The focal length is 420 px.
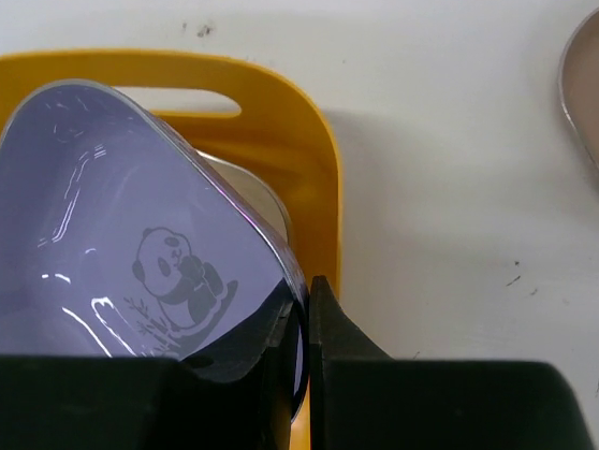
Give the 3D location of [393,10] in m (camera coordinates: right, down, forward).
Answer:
(0.063, -0.145, 0.281)

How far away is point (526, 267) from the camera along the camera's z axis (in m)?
0.26

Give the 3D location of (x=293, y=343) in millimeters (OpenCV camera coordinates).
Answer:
(-1, 29, 104)

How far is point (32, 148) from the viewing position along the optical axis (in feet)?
0.57

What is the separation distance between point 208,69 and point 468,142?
174 millimetres

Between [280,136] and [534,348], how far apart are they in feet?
0.69

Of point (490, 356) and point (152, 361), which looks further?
point (490, 356)

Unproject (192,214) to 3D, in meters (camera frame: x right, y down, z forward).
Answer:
(-0.042, -0.004, 0.170)

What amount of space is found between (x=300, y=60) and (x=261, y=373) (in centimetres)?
26.3

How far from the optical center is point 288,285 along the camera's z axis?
0.13m

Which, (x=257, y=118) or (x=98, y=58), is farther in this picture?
(x=257, y=118)

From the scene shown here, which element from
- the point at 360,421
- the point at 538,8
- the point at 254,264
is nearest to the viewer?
the point at 360,421

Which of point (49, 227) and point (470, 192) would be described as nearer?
point (49, 227)

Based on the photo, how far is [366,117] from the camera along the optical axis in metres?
0.28

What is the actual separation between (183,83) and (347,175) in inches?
4.94

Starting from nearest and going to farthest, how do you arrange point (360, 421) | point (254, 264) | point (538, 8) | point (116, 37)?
point (360, 421) → point (254, 264) → point (538, 8) → point (116, 37)

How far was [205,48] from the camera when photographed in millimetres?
302

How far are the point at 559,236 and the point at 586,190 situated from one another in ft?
0.11

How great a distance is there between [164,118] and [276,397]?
210mm

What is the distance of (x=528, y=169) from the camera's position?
0.869 ft

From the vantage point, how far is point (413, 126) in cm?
27.8

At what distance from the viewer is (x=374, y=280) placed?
281 millimetres

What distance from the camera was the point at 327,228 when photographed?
0.870 feet
